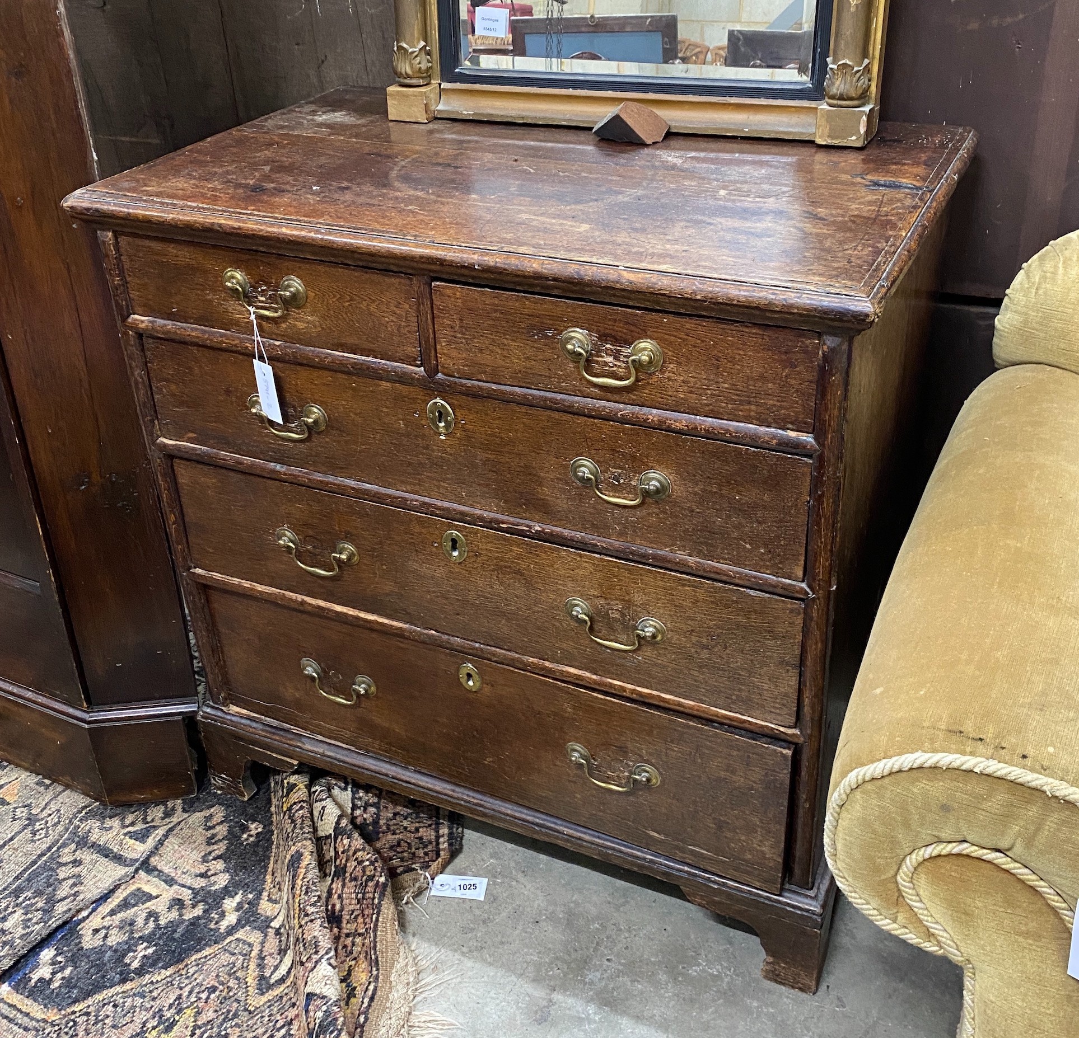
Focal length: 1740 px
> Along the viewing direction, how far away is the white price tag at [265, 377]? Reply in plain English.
About 2.24m.
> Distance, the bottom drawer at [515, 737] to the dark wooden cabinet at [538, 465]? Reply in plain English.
Estimated: 0.46m.
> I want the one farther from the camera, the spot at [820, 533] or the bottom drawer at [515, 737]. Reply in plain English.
the bottom drawer at [515, 737]
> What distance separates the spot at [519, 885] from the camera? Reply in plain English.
Somewhere near 2.60m.
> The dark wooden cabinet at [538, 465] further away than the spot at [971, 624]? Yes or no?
Yes.
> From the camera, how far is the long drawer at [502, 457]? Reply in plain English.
Somewhere near 2.15m.
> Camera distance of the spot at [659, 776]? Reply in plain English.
That's 2.30m.
